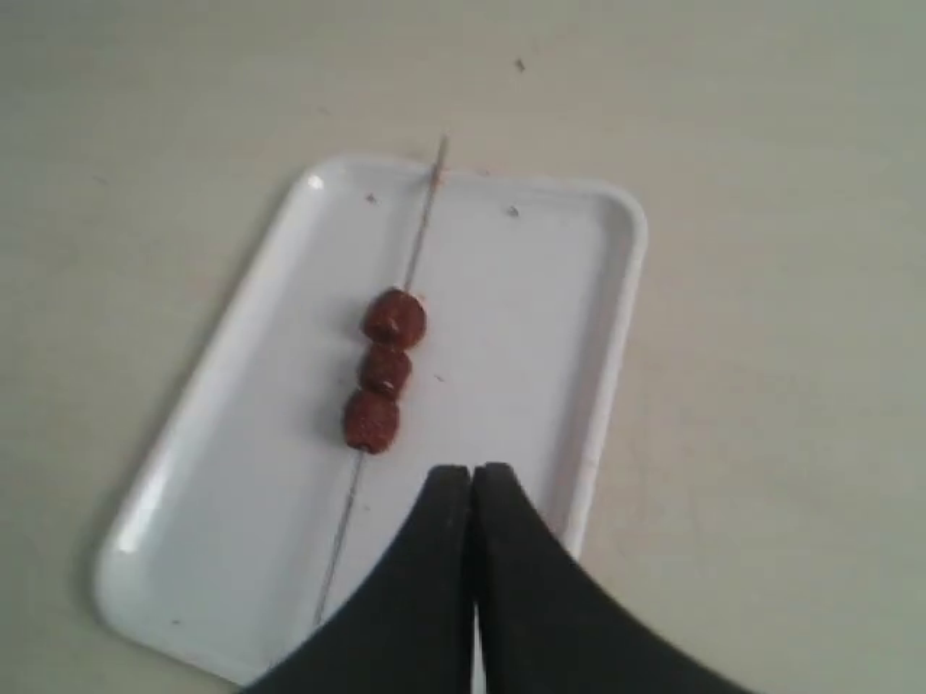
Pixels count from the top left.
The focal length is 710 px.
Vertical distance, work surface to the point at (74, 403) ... 0 mm
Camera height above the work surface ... 288 mm
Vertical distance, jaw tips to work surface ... 170 mm
